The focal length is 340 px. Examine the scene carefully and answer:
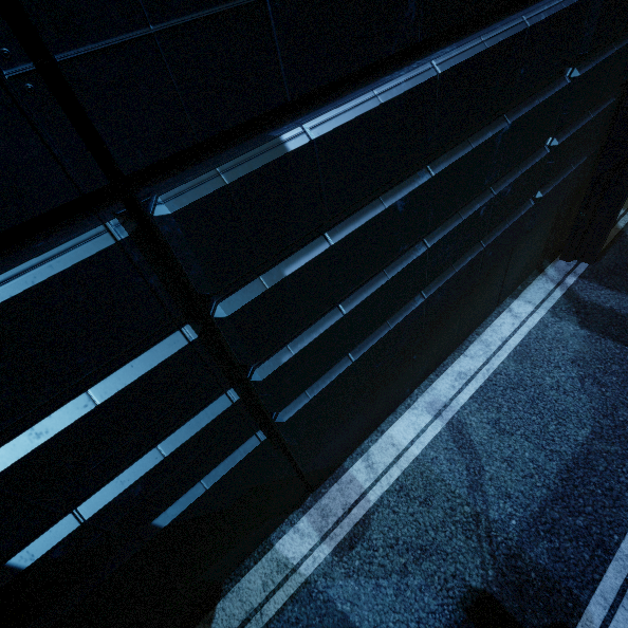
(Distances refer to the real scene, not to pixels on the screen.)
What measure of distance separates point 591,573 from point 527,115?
6.39 metres

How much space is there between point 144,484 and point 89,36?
10.6ft

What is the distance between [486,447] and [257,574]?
455 centimetres

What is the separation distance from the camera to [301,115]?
8.60ft

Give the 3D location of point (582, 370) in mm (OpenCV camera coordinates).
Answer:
(5441, 1145, 6933)

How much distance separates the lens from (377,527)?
5.76m

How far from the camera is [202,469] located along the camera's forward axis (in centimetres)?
348

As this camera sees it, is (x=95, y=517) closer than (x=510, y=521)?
Yes

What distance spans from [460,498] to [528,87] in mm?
6121

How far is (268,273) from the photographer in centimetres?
290

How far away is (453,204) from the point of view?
4214 mm

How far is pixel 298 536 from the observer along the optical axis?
5880 mm

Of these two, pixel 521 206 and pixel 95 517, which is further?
pixel 521 206

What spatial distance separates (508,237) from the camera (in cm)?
596

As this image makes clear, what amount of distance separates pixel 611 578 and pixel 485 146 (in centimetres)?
615

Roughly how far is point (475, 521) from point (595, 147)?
24.7ft

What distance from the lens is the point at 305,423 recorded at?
441cm

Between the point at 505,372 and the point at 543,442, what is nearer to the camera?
the point at 543,442

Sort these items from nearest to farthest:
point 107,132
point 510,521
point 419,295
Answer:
1. point 107,132
2. point 419,295
3. point 510,521

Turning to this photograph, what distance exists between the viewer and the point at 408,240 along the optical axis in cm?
395

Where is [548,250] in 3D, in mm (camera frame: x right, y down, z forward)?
(6112, -1673, 8864)

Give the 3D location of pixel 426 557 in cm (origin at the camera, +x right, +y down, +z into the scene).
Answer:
(176, 381, 536)

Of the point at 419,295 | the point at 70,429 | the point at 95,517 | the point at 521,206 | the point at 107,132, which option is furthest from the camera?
the point at 521,206
